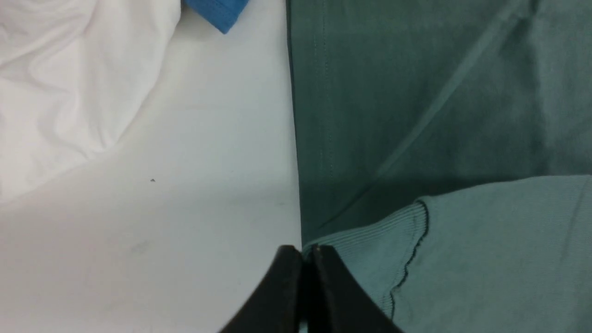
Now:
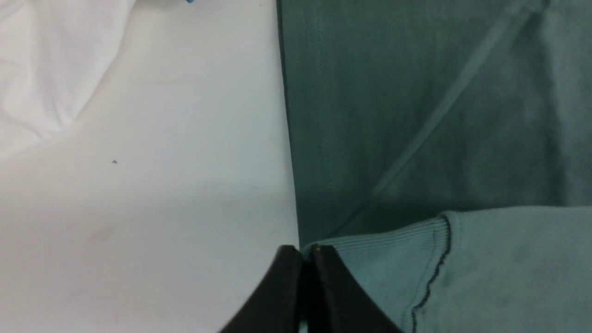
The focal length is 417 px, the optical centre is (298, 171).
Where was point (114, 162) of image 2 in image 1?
[152, 180]
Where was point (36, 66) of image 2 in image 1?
[84, 93]
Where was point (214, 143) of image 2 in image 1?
[244, 160]
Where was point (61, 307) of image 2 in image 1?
[101, 316]
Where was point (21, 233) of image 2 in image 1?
[65, 247]
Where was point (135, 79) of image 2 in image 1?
[172, 103]
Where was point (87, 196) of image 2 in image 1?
[127, 211]
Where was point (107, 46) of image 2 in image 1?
[148, 74]
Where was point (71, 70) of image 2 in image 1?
[115, 96]
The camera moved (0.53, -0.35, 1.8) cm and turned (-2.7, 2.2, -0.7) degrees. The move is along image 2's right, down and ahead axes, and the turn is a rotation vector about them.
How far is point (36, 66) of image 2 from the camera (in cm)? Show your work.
Same point in image 1: (84, 93)
Lens distortion: small
With the camera's turn undone = (84, 93) rotated by (2.7, -2.2, 0.7) degrees = (62, 68)
Disparity in x = 62 - 36 = 26 px
Pixels from centre = 62 - 298 = -236 px
Depth = (focal length · move right - pixels from centre · move ahead) / disparity = (417 · 0.53 - (-236) · 1.8) / 26 = (221.01 - (-424.8)) / 26 = 645.81 / 26 = 24.8 cm
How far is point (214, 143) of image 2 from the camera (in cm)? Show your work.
Same point in image 1: (244, 160)
Lens distortion: small
With the camera's turn undone = (244, 160) rotated by (2.7, -2.2, 0.7) degrees = (228, 139)
Disparity in x = 228 - 214 = 14 px
Pixels from centre = 228 - 298 = -70 px
Depth = (focal length · move right - pixels from centre · move ahead) / disparity = (417 · 0.53 - (-70) · 1.8) / 14 = (221.01 - (-126)) / 14 = 347.01 / 14 = 24.8 cm
